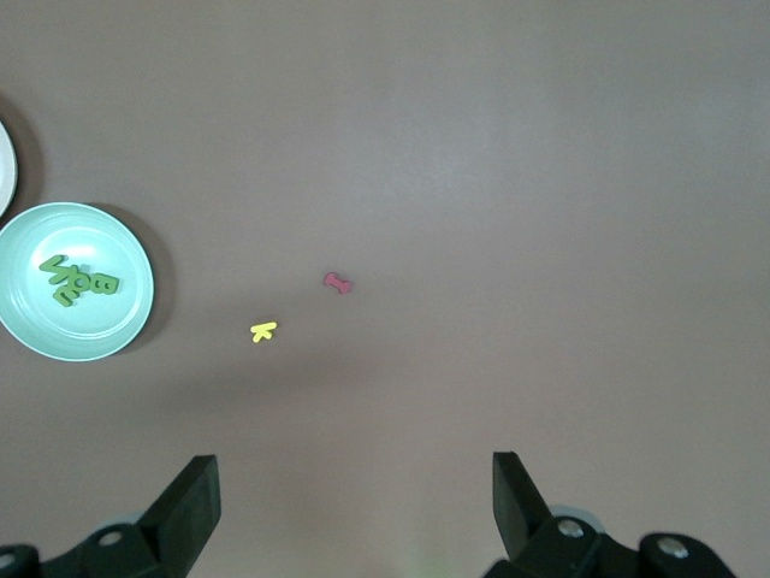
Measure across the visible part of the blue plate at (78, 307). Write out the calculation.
Real size ≈ 19.7 cm
Edge pixels: (76, 360), (77, 204)
Apparent size = √((77 − 76)² + (360 − 204)²) = 156 px
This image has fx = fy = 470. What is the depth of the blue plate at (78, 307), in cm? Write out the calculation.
Depth = focal length × real size / apparent size = 470 × 19.7 / 156 = 59.4 cm
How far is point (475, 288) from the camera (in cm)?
62.2
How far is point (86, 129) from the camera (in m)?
0.56
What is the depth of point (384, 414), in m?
0.64
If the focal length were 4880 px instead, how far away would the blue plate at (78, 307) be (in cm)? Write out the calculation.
Depth = focal length × real size / apparent size = 4880 × 19.7 / 156 = 616.3 cm
